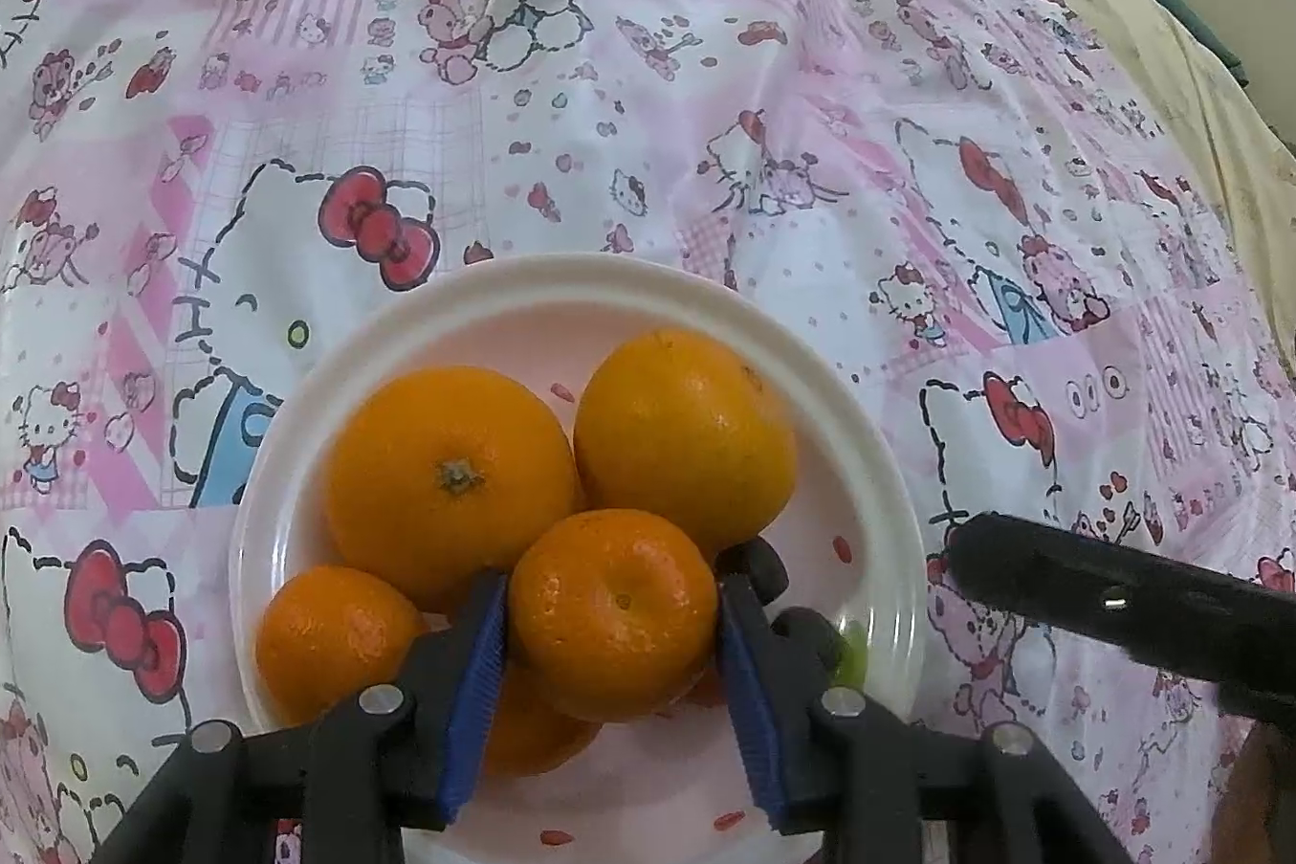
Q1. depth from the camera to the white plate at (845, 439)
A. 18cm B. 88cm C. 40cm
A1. A

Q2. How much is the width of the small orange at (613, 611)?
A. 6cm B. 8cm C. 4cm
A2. C

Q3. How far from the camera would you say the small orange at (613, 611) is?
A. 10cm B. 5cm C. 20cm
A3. A

